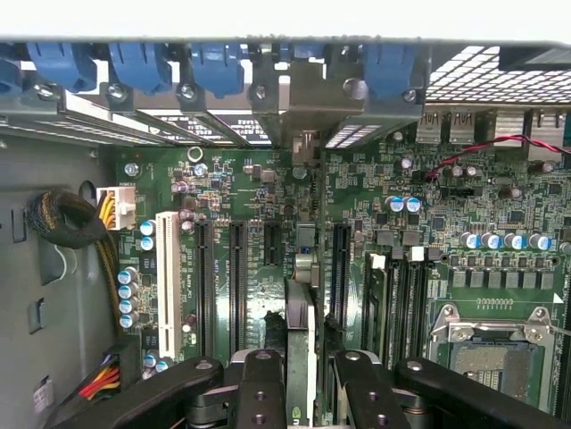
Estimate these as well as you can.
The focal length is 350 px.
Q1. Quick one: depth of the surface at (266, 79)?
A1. Roughly 4in

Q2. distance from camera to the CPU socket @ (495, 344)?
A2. Roughly 8in

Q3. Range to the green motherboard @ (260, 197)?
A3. Roughly 8in

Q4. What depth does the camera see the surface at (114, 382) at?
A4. Roughly 8in

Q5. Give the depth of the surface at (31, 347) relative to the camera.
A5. Roughly 6in

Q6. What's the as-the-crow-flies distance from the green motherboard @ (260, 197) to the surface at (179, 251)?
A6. Roughly 2in

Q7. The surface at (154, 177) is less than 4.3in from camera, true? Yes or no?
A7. No

